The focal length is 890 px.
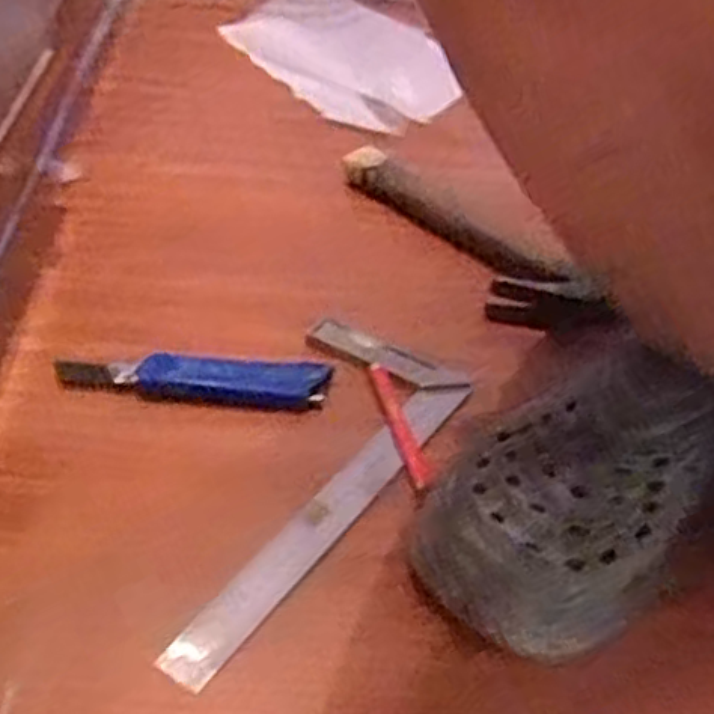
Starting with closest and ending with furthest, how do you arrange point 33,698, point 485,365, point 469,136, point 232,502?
point 33,698 → point 232,502 → point 485,365 → point 469,136

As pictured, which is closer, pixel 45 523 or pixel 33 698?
pixel 33 698

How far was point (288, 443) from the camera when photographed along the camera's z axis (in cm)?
55.5

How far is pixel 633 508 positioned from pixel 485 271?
306 millimetres

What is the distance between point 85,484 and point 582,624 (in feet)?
0.937

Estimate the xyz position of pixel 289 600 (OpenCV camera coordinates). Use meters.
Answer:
(-0.035, 0.129, 0.459)

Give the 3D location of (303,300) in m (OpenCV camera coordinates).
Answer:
(-0.042, -0.040, 0.695)

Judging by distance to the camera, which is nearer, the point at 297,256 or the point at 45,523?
the point at 45,523

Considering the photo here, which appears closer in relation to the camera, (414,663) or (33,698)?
(33,698)

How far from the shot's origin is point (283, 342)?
0.647 meters

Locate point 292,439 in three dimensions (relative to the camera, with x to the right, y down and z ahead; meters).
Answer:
(-0.041, 0.053, 0.560)

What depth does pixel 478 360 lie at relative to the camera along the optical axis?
2.109ft

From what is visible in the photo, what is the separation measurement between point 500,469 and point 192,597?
17.8 cm

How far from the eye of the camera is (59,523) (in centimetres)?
47.8

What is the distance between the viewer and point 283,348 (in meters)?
0.642

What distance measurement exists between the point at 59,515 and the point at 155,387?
4.83 inches

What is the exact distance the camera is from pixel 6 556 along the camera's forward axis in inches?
17.94

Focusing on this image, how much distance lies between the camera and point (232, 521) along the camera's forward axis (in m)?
0.493

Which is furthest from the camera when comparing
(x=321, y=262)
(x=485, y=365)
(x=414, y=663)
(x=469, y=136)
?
(x=469, y=136)

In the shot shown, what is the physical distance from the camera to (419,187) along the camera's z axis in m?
0.850

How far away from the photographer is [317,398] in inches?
23.21

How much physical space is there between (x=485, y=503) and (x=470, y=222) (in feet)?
1.324

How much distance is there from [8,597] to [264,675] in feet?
0.454
